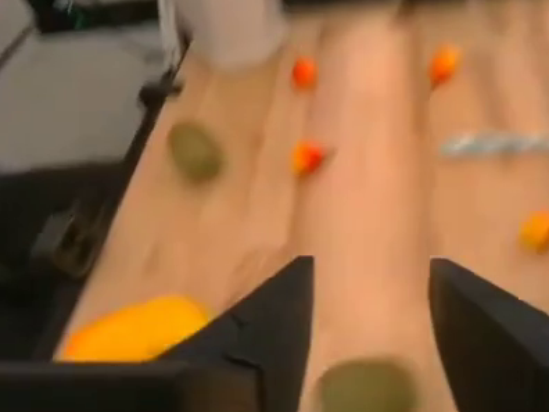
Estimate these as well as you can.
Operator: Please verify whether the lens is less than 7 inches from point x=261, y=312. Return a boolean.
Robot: True
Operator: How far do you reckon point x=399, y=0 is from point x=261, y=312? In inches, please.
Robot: 25.9 inches
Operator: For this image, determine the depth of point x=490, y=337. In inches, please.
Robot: 2.7 inches
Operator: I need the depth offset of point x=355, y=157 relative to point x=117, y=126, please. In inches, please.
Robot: -5.5 inches
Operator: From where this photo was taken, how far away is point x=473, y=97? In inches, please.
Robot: 18.9 inches
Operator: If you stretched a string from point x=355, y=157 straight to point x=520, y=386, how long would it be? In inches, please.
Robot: 16.6 inches
